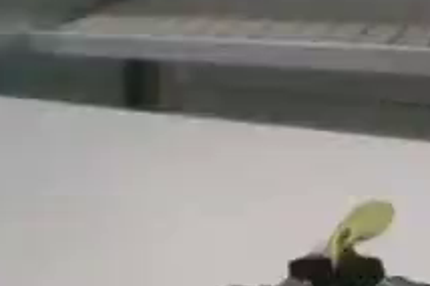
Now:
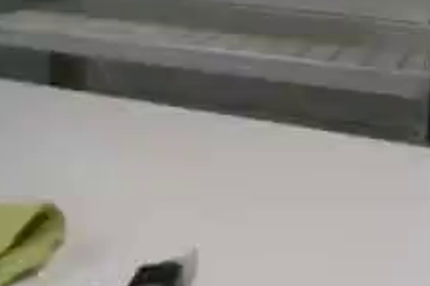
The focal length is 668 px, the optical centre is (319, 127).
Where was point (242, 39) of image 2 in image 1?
[327, 27]
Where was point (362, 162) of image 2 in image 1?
out of view
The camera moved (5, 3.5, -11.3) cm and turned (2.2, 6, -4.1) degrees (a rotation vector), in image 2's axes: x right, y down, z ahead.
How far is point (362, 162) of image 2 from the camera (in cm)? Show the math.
Same point in image 1: out of view, so can't triangulate
Depth by eye ≈ 54.6 cm
